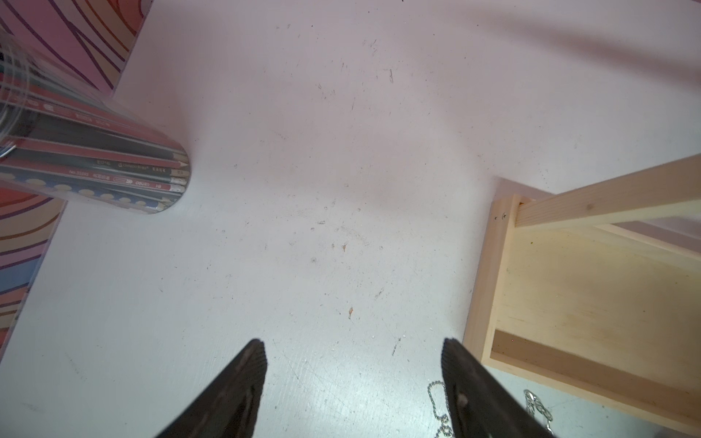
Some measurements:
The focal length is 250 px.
(1) Between the pencil cup at (95,159) and the jewelry display stand at (568,296), which is further from where the shot was taken?
Solution: The jewelry display stand, it's more distant.
(2) please estimate depth for pixel (190,254)
[inches]
Solution: Somewhere near 10.2 in.
(3) Taking depth into account, what's the distance between the pencil cup at (95,159) and pixel (367,390) (inches)?
Solution: It's about 11.6 in.
(4) At what distance from the camera does pixel (214,199) appear (inches)?
Solution: About 10.5 in.
(5) What is the distance between pixel (190,254) and the jewelry display stand at (568,296), measured point to point (inches)?
Solution: 15.8 in
(6) what depth is pixel (387,265) at
[inches]
Solution: Pixel (387,265) sits about 10.3 in away.
(7) Is it more than 20 in from the camera to pixel (179,339)? (yes/no)
Solution: No.
